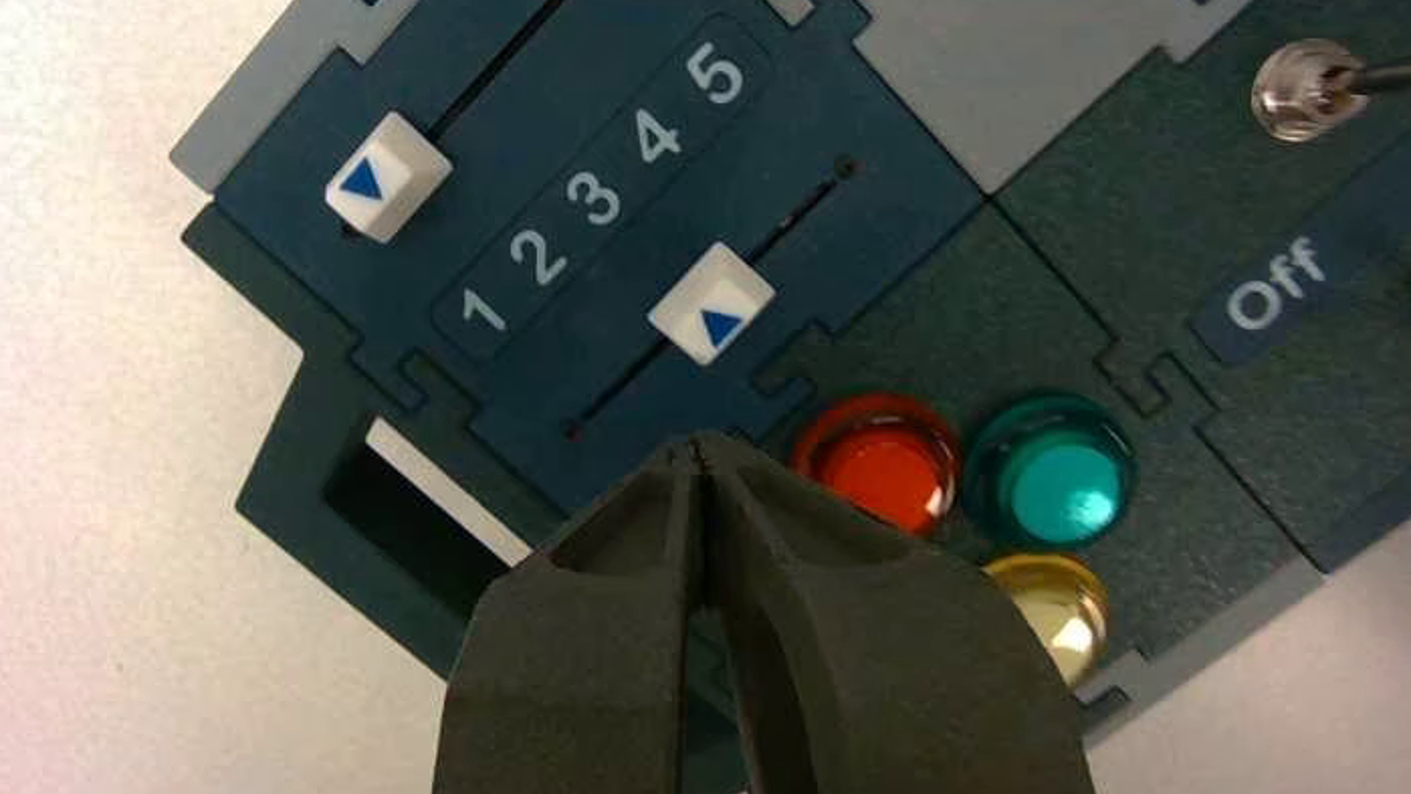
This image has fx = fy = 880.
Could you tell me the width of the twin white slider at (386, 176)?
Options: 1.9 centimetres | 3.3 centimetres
1.9 centimetres
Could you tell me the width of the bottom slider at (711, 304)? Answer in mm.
19 millimetres
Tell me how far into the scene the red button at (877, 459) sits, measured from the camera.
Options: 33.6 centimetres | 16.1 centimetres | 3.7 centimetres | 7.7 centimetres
16.1 centimetres
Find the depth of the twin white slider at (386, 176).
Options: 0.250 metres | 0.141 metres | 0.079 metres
0.141 metres
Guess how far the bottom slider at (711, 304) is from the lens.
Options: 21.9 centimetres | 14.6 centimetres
14.6 centimetres
